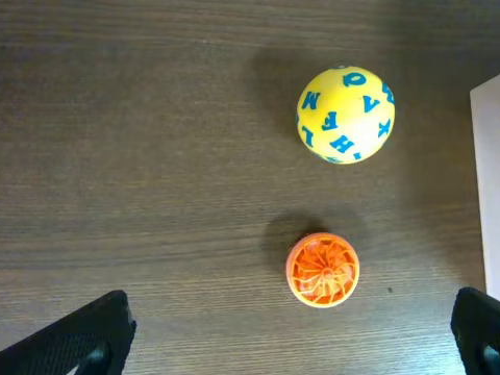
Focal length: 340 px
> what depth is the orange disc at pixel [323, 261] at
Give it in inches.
The depth is 9.2 inches.
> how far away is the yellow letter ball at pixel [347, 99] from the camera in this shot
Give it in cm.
Maybe 20.4 centimetres.
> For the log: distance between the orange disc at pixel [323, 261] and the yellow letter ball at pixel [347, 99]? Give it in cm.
10.9 centimetres or so.
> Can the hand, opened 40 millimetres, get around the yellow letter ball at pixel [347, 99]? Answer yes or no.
No
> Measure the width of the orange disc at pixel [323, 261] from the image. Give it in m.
Roughly 0.050 metres.
